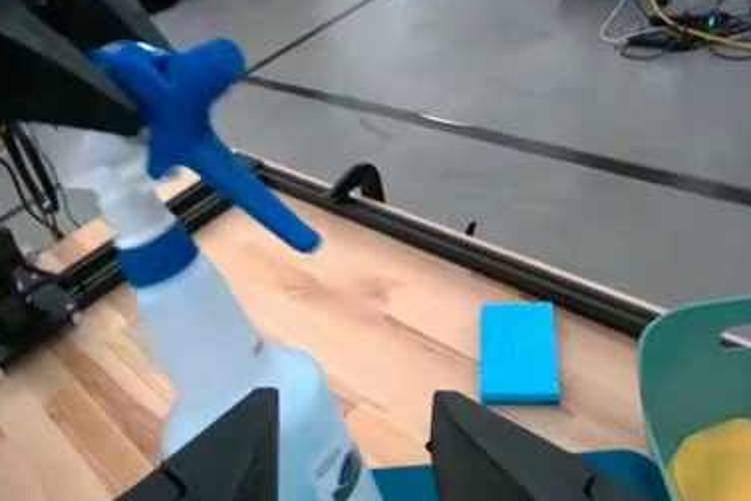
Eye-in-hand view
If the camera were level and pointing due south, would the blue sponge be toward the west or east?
West
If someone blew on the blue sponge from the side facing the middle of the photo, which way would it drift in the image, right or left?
Right
